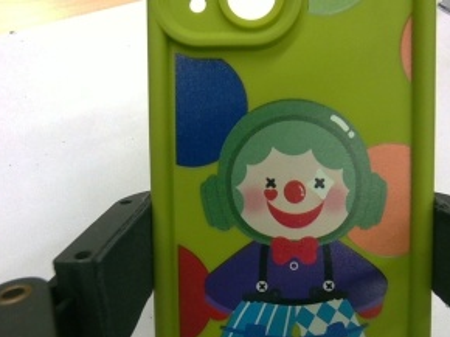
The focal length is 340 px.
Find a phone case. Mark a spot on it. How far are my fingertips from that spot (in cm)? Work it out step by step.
Where the fingertips would meet: at (289, 208), depth ~ 11.4 cm
Phone case: at (290, 93), depth ~ 7.9 cm
Ahead = object depth - fingertip depth = 7.9 - 11.4 = -3.5 cm
Right of the fingertips ~ -0.3 cm
Down from the fingertips ~ -2.9 cm
Straight-line distance = sqrt(ahead**2 + right**2 + down**2) = sqrt((-3.5)**2 + (-0.3)**2 + (-2.9)**2) = 4.6 cm
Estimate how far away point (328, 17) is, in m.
0.08
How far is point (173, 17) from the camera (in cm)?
7.8
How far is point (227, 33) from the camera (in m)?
0.08
